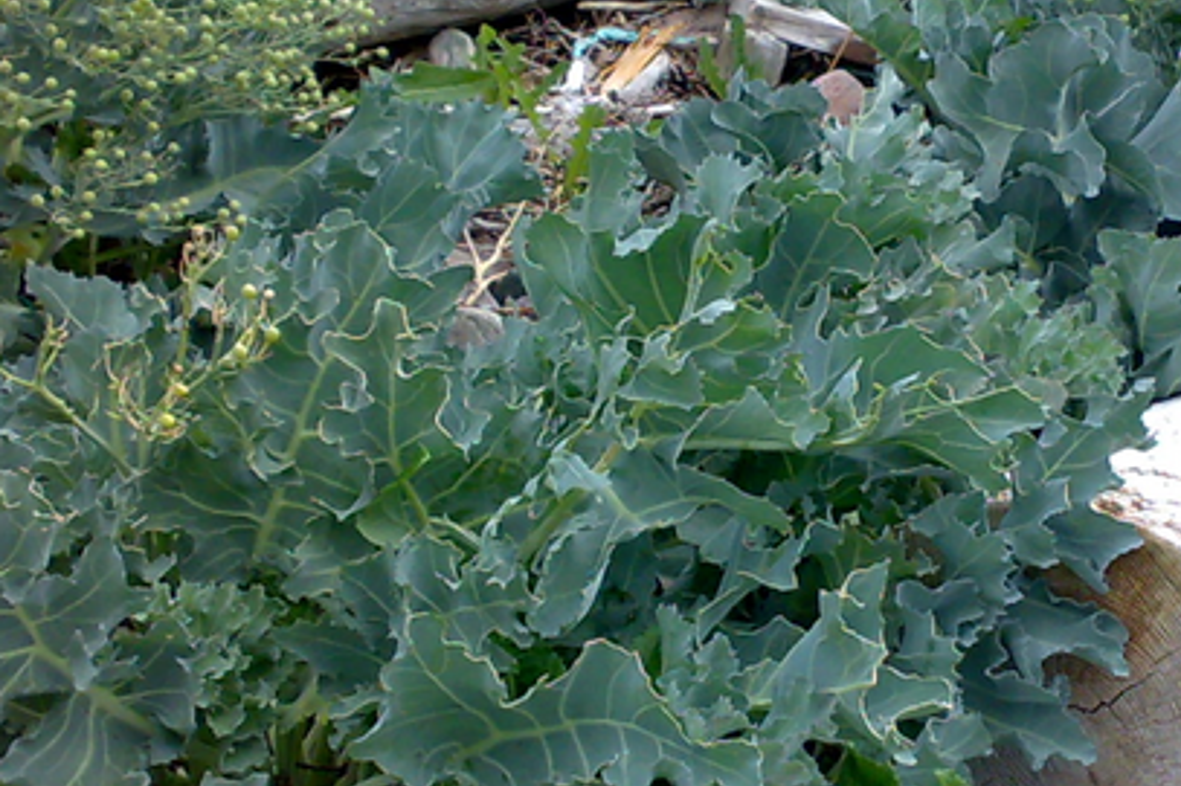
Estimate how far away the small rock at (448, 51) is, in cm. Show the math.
Endpoints: (426, 50), (476, 50)
True span ≈ 10.9 cm
Apparent span = 476 - 426 = 50 px
Focal length ≈ 1560 px
Distance = focal length * true span / apparent span = 1560 * 10.9 / 50 = 340.1 cm
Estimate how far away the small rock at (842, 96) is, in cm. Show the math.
Endpoints: (824, 73), (849, 123)
True span ≈ 11.5 cm
Apparent span = sqrt((849 - 824)^2 + (123 - 73)^2) = 56 px
Distance = focal length * true span / apparent span = 1560 * 11.5 / 56 = 320.4 cm
